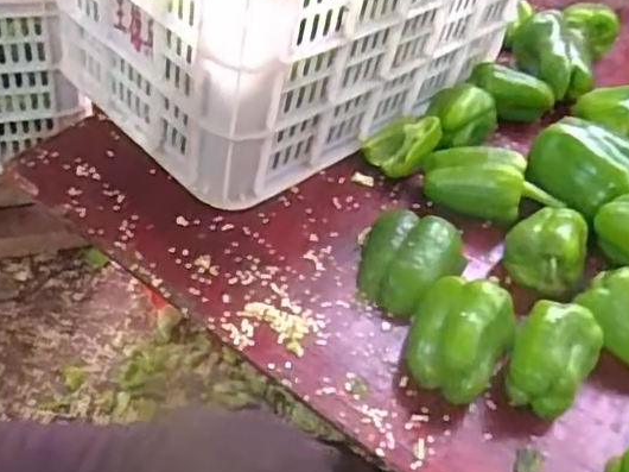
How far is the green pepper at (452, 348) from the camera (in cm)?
59.1
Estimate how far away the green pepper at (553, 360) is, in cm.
58.7
